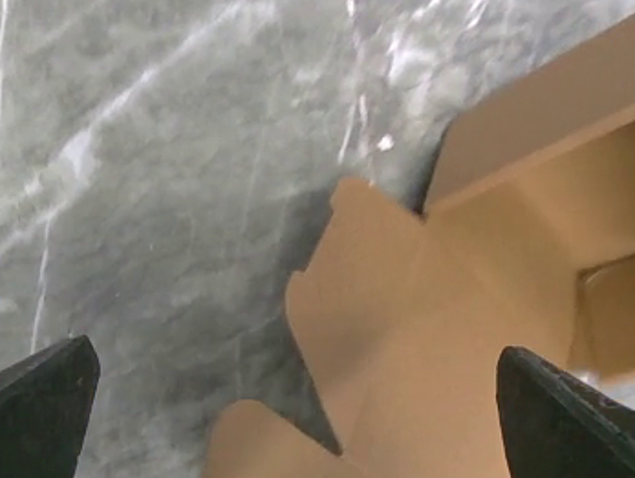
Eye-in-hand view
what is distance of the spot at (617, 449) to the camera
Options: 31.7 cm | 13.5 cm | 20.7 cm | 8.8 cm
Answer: 8.8 cm
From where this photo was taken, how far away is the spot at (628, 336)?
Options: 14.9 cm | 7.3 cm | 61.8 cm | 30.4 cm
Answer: 30.4 cm
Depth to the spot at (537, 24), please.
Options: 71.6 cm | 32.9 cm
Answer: 32.9 cm
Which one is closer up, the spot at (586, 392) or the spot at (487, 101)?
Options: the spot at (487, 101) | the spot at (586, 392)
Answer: the spot at (586, 392)
